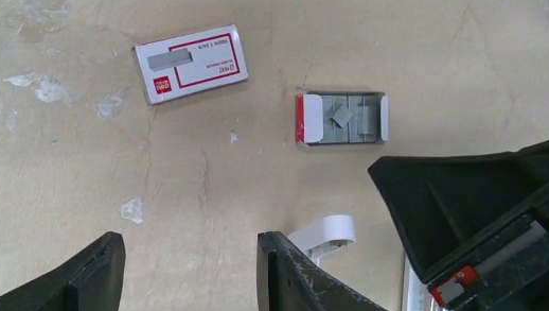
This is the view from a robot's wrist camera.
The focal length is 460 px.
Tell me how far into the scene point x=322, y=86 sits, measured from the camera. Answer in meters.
Around 0.348 meters.
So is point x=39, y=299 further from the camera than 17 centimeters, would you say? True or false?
False.
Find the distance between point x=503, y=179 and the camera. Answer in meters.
Around 0.197 meters.
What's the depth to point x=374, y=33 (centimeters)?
Around 36.5 centimeters.
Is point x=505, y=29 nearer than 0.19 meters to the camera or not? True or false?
False.
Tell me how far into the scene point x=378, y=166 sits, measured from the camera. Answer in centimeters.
Around 24.6 centimeters.
